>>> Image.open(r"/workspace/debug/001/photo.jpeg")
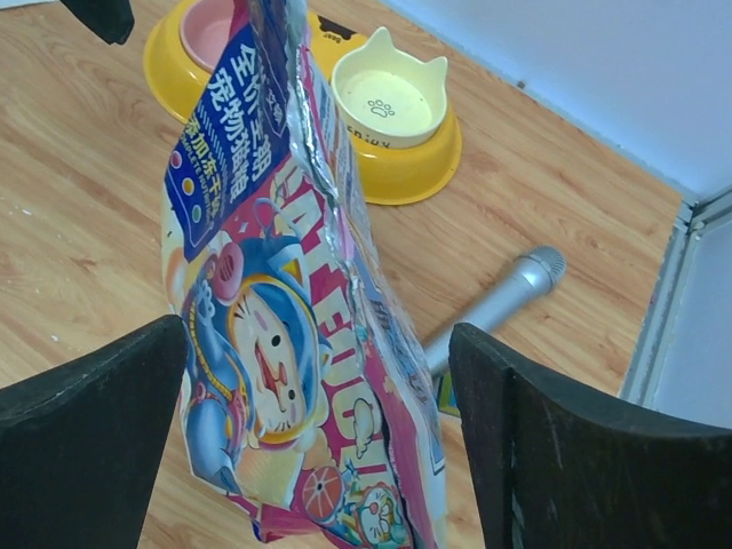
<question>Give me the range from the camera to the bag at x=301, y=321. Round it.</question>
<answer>Approx. 9 in.</answer>
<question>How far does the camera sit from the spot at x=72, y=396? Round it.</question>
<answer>Approx. 3 in.</answer>
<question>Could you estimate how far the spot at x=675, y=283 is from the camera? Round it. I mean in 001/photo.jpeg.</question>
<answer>Approx. 25 in.</answer>
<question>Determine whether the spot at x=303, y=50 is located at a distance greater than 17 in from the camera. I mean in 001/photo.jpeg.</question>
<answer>Nope.</answer>
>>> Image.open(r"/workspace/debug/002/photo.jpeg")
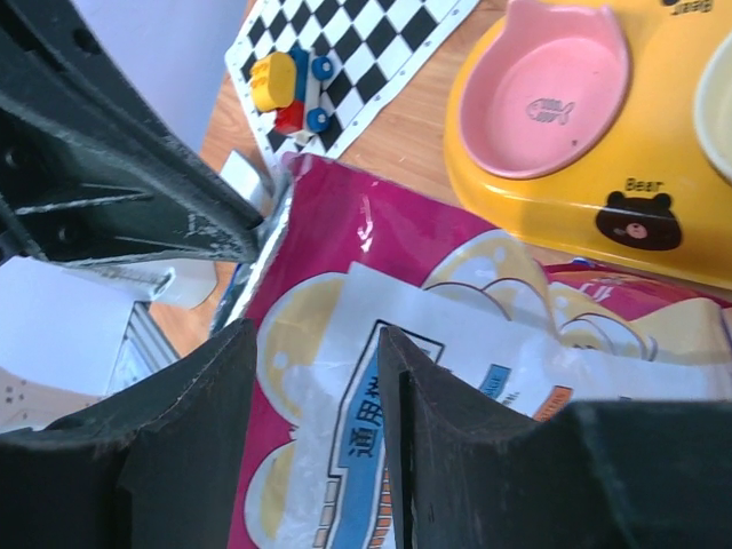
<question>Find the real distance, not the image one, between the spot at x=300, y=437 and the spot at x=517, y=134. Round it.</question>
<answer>Approx. 13 in.</answer>
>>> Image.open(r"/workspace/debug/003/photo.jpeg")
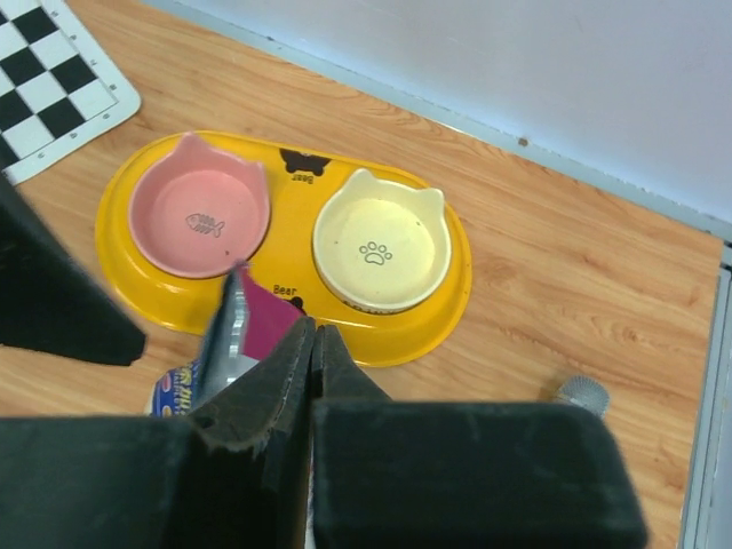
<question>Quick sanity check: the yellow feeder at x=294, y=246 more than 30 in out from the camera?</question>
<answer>Nope.</answer>
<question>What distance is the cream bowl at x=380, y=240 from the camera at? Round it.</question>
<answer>Approx. 19 in.</answer>
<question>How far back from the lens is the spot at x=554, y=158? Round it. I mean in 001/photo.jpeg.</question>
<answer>Approx. 25 in.</answer>
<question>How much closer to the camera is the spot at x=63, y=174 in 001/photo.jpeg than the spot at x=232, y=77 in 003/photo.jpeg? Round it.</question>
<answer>3 in.</answer>
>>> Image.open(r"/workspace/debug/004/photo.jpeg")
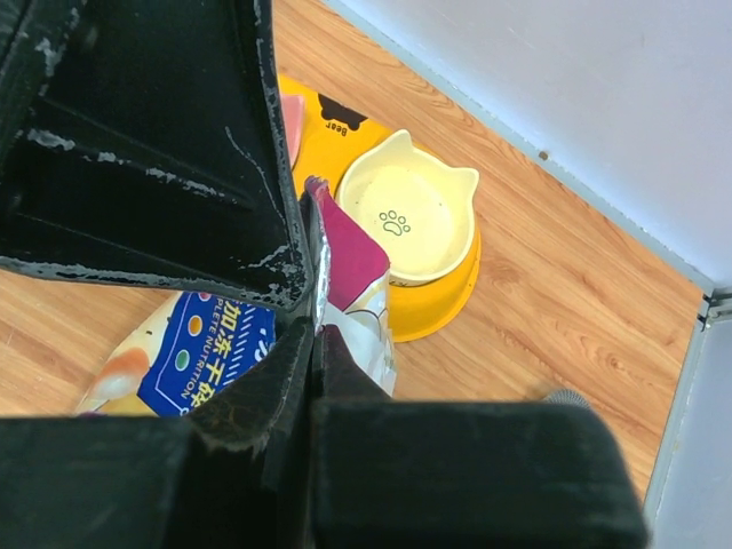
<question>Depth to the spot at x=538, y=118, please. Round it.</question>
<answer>Approx. 22 in.</answer>
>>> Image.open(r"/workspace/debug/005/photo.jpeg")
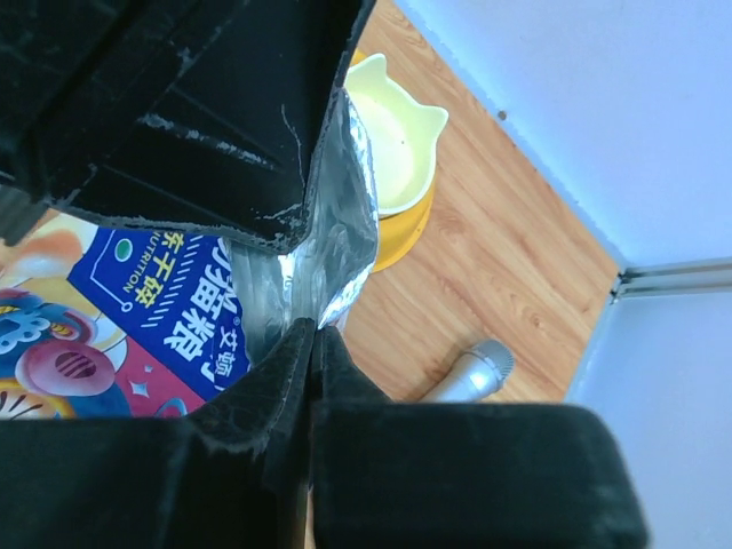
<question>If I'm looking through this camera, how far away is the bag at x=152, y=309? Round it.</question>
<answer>Approx. 8 in.</answer>
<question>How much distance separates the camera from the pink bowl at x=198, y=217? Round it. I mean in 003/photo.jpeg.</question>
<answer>Approx. 18 in.</answer>
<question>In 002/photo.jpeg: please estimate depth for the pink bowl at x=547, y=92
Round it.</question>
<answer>Approx. 15 in.</answer>
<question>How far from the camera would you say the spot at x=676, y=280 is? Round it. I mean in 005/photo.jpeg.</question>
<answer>Approx. 25 in.</answer>
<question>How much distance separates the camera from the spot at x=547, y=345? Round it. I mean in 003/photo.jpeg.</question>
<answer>Approx. 20 in.</answer>
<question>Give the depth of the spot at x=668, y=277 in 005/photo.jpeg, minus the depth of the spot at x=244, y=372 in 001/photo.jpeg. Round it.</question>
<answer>16 in.</answer>
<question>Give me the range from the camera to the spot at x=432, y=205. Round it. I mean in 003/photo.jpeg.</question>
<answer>Approx. 18 in.</answer>
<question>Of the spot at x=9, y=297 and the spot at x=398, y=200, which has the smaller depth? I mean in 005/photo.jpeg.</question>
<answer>The spot at x=9, y=297.</answer>
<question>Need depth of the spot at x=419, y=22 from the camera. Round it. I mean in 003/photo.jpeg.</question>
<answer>Approx. 19 in.</answer>
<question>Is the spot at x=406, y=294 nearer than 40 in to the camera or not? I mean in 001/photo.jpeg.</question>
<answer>Yep.</answer>
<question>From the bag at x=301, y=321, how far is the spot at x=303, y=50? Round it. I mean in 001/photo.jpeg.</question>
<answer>Approx. 4 in.</answer>
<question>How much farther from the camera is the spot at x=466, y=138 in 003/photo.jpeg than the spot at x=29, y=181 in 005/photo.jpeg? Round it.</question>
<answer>20 in.</answer>
